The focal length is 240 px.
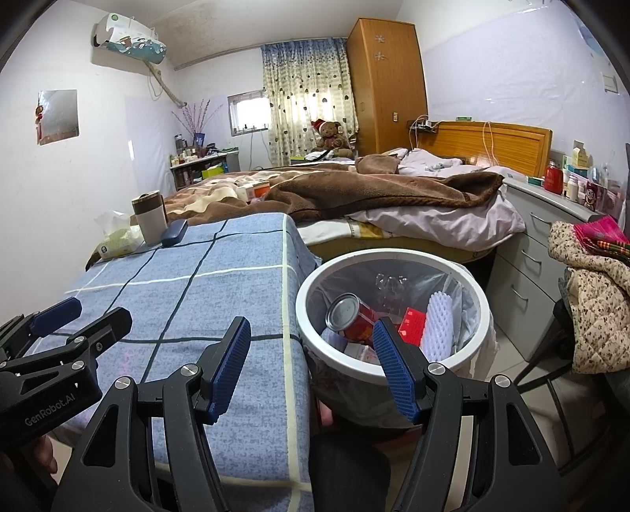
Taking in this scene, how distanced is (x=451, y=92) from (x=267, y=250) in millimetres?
1903

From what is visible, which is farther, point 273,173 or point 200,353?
point 273,173

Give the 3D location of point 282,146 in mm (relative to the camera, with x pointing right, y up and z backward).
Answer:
(-293, 1309, -2520)

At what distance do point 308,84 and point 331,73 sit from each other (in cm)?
29.6

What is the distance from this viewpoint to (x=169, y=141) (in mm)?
2129

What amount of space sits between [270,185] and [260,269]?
80.3 centimetres

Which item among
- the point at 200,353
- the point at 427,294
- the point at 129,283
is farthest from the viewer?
the point at 129,283

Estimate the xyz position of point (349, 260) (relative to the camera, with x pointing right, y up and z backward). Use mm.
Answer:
(61, 2, -360)

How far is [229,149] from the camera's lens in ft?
8.248

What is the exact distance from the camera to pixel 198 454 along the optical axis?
4.1cm

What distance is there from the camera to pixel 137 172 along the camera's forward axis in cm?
164.8

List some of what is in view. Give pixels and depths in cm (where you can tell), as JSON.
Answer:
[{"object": "white foam net sleeve", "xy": [439, 319]}, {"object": "flat red packet", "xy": [412, 327], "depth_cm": 27.8}]

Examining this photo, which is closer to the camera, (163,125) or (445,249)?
(445,249)

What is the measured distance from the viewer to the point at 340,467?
18.4cm

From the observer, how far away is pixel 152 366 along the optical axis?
0.206 m

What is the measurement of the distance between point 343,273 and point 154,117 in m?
2.614

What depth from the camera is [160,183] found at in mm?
2011

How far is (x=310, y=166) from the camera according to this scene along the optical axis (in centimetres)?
182.9
